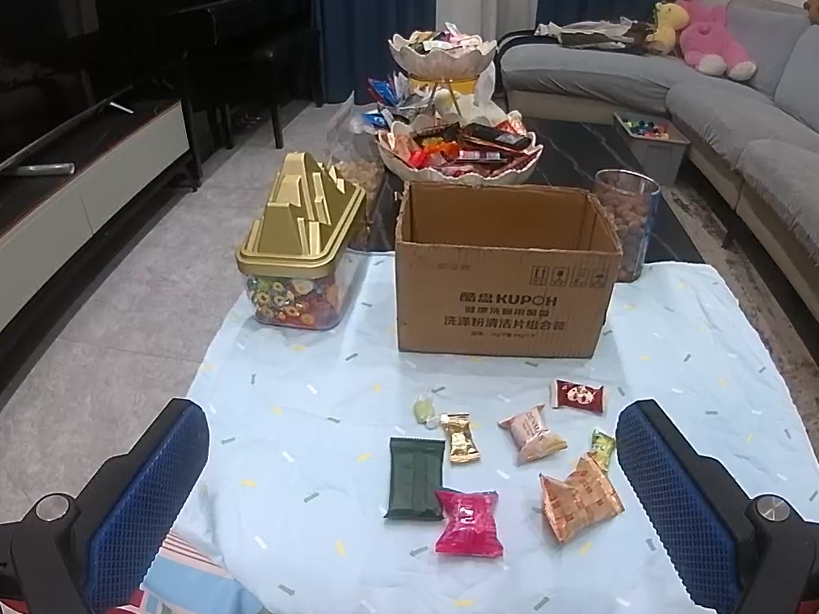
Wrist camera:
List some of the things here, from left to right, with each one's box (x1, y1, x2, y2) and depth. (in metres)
candy jar with gold lid: [237, 153, 365, 330]; 0.554 m
dark green packet: [386, 438, 445, 521]; 0.438 m
cardboard box: [395, 183, 621, 358]; 0.492 m
red candy packet: [435, 489, 504, 558]; 0.363 m
gold candy wrapper: [440, 413, 481, 464]; 0.476 m
gold candy wrapper: [500, 404, 567, 464]; 0.447 m
gold candy wrapper: [540, 453, 624, 544]; 0.371 m
red candy packet: [550, 379, 605, 414]; 0.489 m
gold candy wrapper: [589, 430, 616, 473]; 0.435 m
clear plastic jar: [593, 169, 661, 282]; 0.620 m
pink plush toy: [680, 21, 757, 82]; 2.027 m

